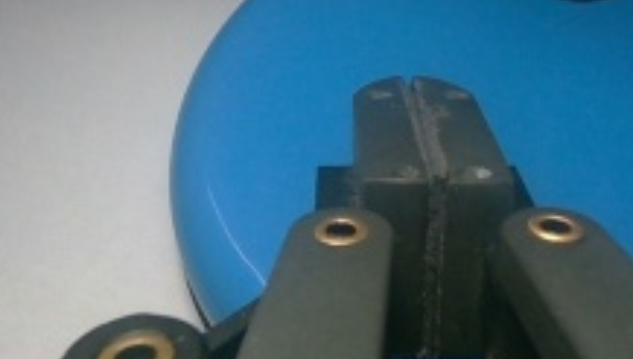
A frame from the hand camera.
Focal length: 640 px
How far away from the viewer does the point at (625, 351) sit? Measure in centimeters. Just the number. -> 5
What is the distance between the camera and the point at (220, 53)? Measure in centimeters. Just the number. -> 14
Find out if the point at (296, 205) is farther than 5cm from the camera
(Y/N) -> Y
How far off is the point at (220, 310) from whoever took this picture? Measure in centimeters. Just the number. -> 12
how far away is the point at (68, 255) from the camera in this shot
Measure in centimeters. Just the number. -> 15
